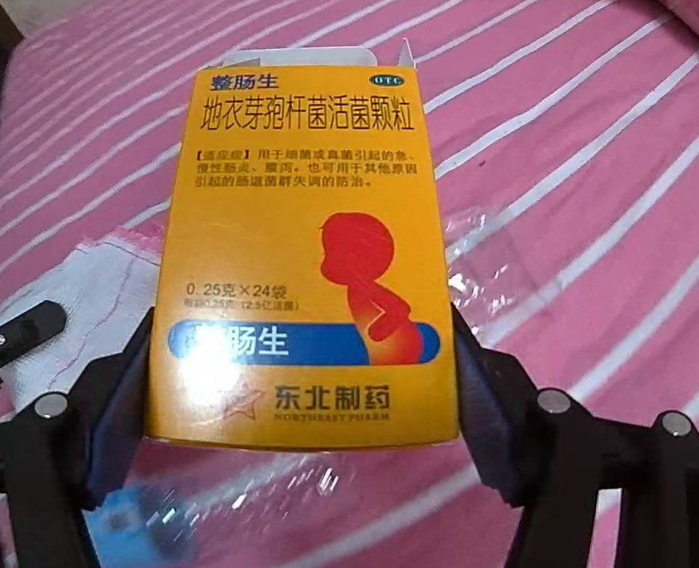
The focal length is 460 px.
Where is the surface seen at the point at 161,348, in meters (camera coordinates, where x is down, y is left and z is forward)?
(0.015, 0.041, 0.094)

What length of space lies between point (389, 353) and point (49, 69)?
36.13 inches

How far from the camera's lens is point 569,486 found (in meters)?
0.060

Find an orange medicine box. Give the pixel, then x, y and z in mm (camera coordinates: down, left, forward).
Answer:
[300, 259], at (-6, 11, 103)

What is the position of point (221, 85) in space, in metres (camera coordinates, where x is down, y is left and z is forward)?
(-0.056, 0.037, 0.118)

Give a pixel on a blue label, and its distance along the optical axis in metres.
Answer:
(166, 524), 0.247 metres

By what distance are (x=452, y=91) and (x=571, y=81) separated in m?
0.117

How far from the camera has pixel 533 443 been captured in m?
0.073

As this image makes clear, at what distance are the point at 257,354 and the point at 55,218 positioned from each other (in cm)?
46.2

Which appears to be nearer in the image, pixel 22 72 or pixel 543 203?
pixel 543 203

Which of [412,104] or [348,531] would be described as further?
[348,531]

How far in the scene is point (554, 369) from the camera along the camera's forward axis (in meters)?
0.260

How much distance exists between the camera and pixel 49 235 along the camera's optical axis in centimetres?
42.0

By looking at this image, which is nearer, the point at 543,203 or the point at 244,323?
the point at 244,323

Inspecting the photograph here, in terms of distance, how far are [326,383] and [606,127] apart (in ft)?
1.163

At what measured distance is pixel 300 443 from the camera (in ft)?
0.297

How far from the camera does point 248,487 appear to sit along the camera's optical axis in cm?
26.6

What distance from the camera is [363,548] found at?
23.6 cm

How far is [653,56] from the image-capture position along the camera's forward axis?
0.349 meters
